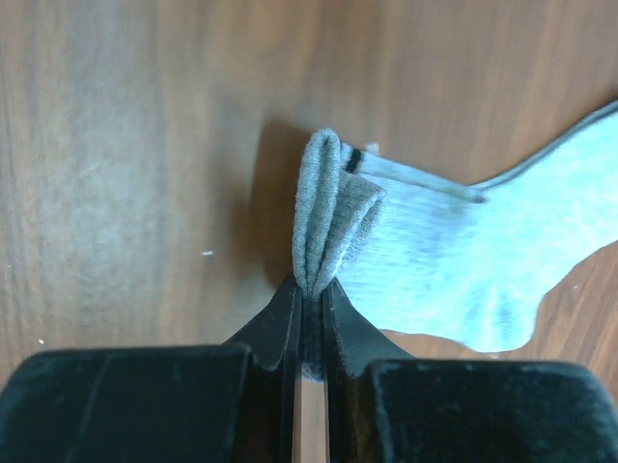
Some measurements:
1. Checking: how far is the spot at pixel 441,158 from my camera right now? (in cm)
Roughly 18.9 centimeters.
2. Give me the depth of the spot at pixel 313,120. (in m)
Roughly 0.166 meters.
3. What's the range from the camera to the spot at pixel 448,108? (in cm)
Roughly 18.2 centimeters.
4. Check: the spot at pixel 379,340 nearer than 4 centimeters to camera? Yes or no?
No.
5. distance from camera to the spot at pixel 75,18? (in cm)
Roughly 13.4 centimeters.
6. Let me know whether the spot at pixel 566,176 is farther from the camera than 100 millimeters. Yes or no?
Yes.
